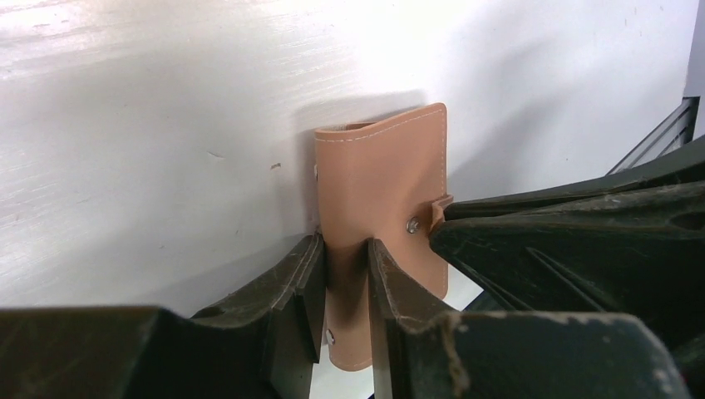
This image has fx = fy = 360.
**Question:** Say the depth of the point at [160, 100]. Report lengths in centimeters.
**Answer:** I'd say 11 centimeters.

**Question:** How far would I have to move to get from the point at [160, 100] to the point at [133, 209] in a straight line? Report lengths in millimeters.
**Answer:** Just about 34 millimeters.

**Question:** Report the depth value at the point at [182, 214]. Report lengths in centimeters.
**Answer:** 12 centimeters, roughly.

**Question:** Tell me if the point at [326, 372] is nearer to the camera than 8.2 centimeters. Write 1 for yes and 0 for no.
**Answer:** 0

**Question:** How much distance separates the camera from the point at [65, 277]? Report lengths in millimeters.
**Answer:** Close to 102 millimeters.

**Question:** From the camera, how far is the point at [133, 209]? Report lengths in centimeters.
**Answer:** About 11 centimeters.

